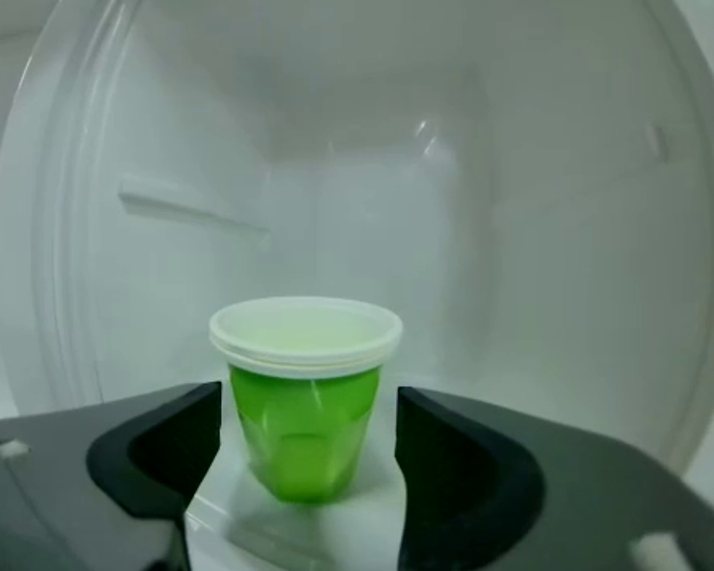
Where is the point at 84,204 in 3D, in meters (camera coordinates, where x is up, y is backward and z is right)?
(0.039, -0.068, -0.131)

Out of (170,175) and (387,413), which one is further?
(387,413)

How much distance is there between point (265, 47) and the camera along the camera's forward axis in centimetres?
13.2

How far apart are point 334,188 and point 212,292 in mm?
130

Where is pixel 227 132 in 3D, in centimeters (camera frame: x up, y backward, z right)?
(12.4, -15.4, -10.0)

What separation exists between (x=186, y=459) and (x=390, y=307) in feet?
0.524

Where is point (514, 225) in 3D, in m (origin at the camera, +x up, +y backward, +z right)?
(0.040, -0.159, 0.111)

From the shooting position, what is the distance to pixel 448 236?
0.574 feet

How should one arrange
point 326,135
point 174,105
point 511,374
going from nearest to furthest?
point 174,105 → point 511,374 → point 326,135

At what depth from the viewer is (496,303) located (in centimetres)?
16.7

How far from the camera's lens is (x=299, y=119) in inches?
7.58

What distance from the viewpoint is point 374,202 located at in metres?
0.186

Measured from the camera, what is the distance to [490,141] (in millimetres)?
158

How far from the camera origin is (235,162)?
0.548ft

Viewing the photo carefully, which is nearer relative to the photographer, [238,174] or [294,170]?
[238,174]

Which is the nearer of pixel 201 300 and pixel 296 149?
pixel 201 300

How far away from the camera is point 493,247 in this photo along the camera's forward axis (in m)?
0.167

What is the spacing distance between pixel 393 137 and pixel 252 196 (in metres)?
0.130

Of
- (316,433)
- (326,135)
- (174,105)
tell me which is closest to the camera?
(316,433)

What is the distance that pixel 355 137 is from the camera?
0.604ft

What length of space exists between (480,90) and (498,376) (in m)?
0.215

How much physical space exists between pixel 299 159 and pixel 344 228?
0.078 metres

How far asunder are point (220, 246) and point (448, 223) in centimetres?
17.2
